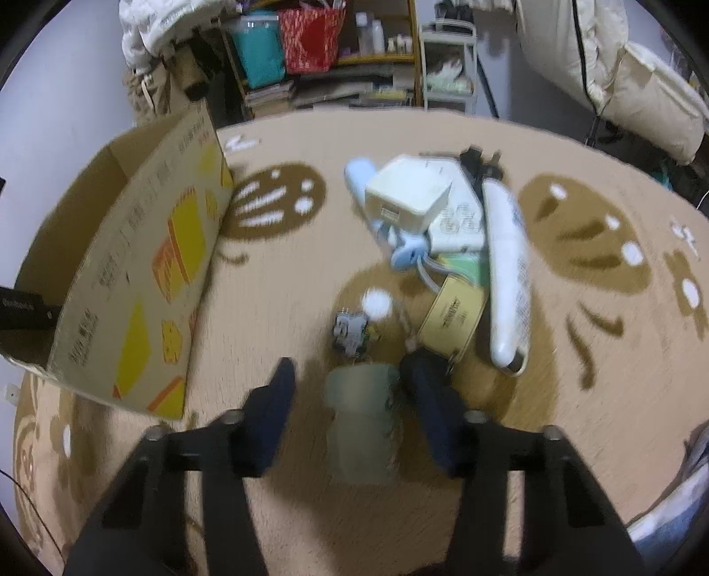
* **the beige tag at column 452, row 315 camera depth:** 152 millimeters
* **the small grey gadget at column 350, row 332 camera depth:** 163 millimeters
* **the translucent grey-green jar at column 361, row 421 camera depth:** 95 millimeters
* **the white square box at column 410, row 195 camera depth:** 157 millimeters
